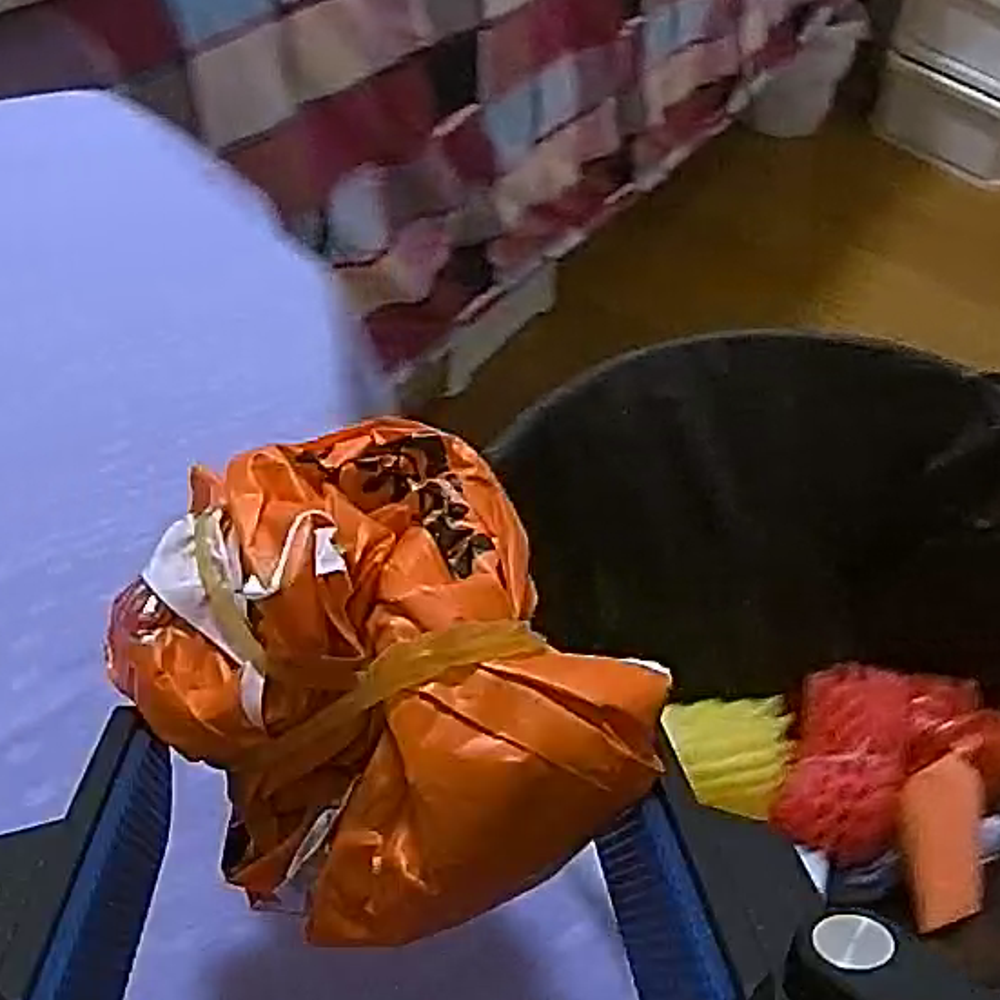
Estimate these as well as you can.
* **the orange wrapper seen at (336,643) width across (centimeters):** 5.3
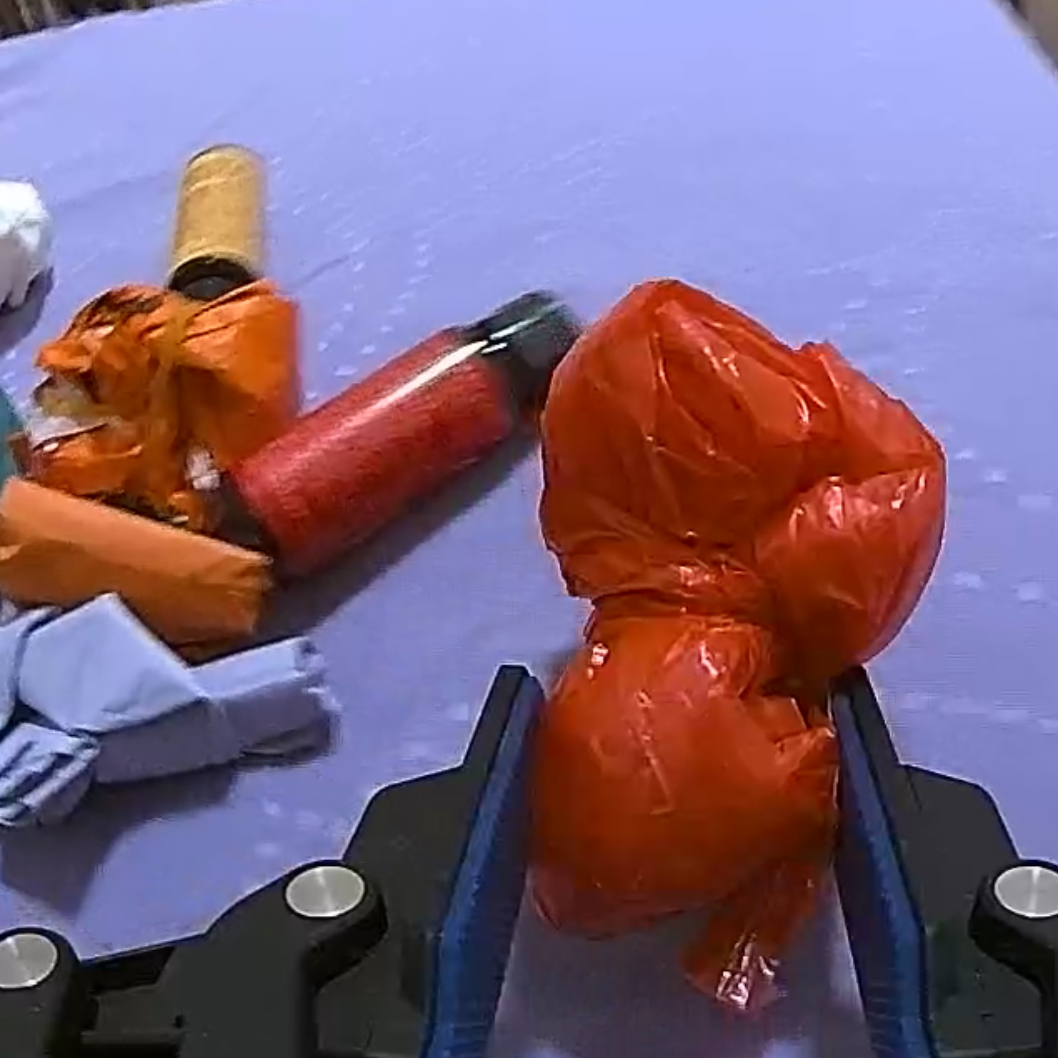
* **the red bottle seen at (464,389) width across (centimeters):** 2.3
